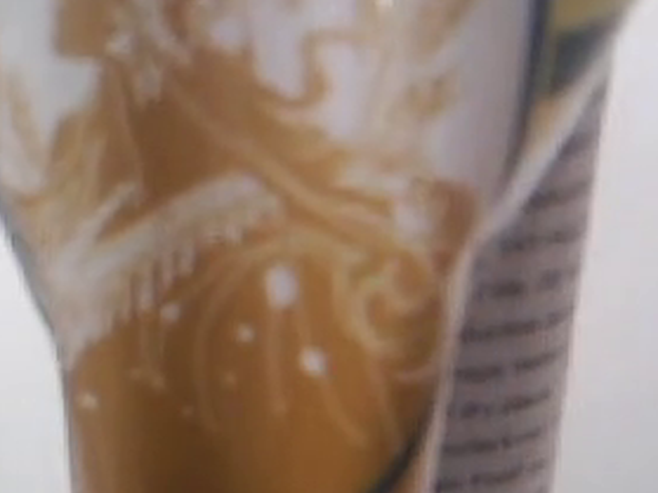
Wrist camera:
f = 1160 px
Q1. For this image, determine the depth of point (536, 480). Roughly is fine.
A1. 8 inches.

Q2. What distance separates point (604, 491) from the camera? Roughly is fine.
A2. 8 inches.

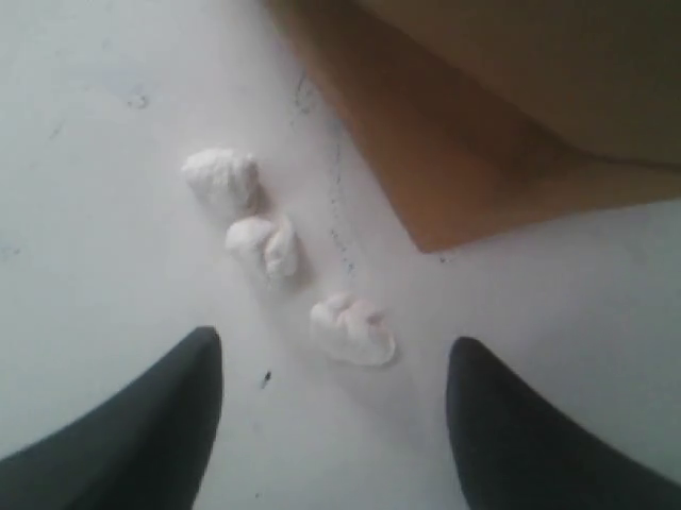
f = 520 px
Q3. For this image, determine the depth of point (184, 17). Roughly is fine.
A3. 7 inches.

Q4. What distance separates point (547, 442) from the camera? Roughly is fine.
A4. 3 inches.

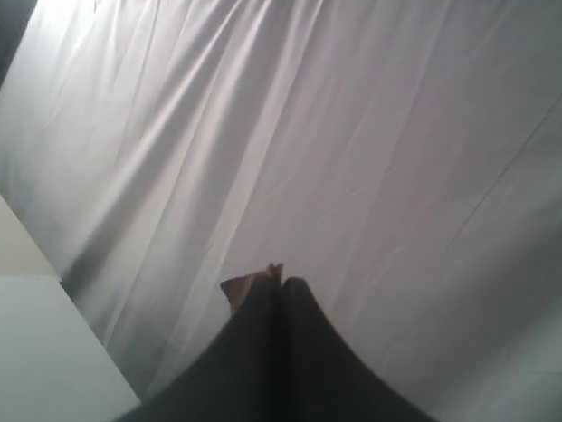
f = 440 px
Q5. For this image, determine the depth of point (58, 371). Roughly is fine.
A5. 34 inches.

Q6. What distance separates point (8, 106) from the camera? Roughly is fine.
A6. 72 inches.

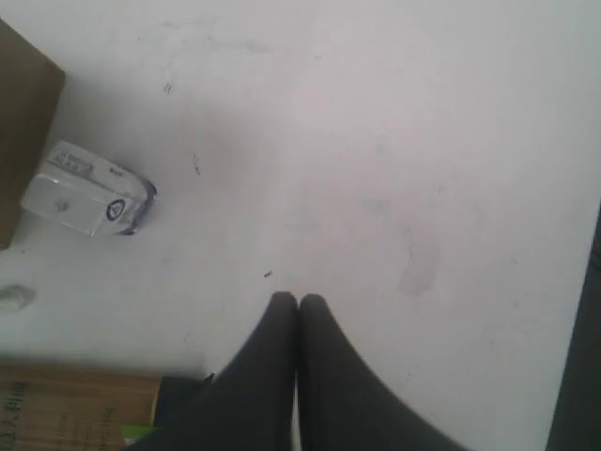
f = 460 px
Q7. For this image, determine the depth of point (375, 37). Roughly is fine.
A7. 15 inches.

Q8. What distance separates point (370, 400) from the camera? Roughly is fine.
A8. 3 inches.

